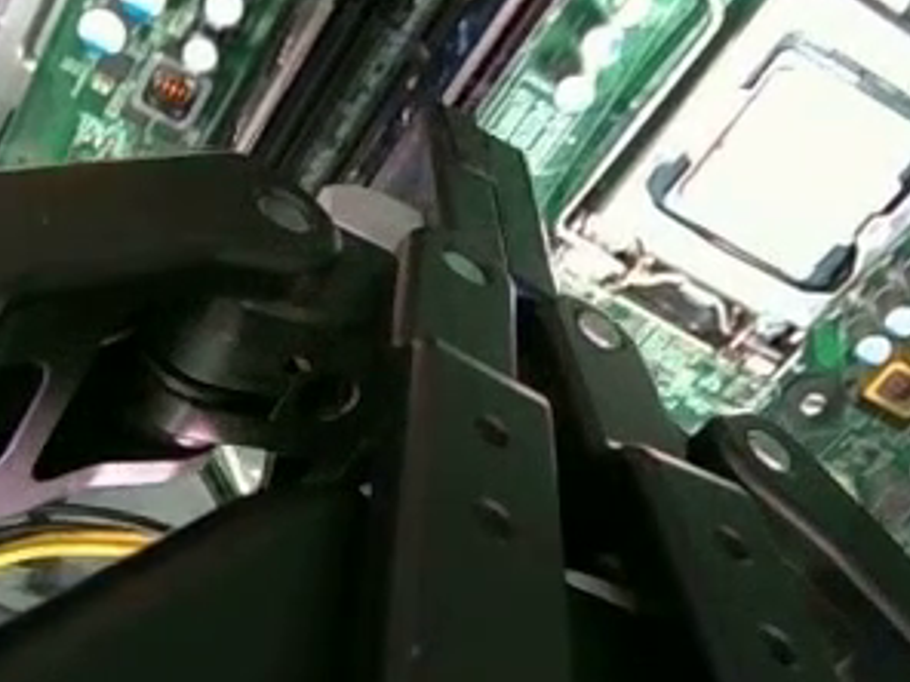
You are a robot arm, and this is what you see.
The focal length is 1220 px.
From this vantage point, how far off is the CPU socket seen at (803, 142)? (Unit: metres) Approximately 0.200m
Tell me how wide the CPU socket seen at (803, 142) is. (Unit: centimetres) Approximately 5.6cm
